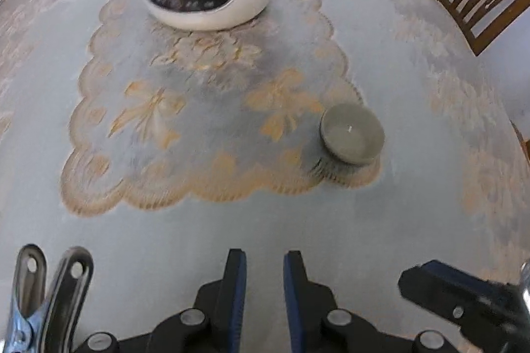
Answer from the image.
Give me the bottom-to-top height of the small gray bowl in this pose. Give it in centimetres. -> 2.7
